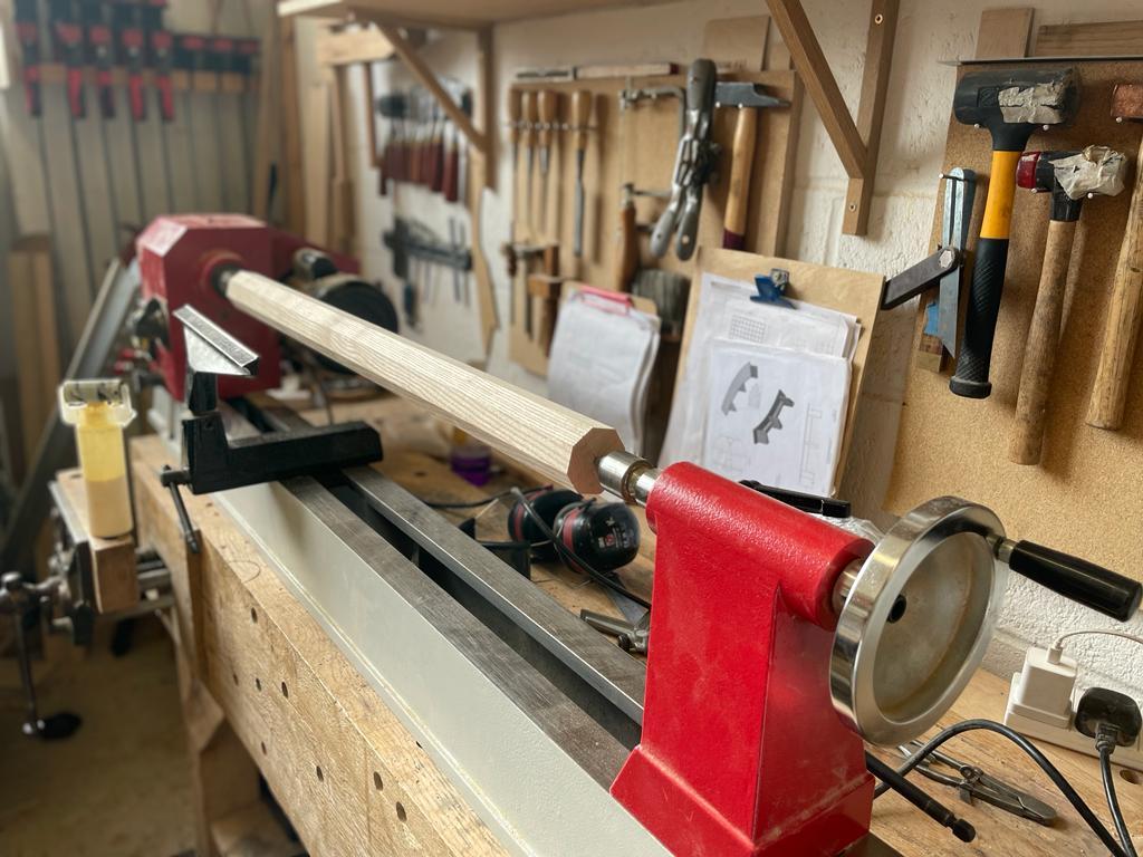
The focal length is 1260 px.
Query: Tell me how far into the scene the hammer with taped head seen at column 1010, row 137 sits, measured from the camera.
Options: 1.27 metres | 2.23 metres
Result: 1.27 metres
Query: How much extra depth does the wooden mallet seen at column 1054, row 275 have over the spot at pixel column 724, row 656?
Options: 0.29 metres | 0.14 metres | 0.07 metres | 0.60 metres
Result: 0.29 metres
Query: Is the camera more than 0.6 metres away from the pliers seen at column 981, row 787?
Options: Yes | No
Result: Yes
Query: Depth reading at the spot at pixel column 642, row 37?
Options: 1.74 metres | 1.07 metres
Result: 1.74 metres
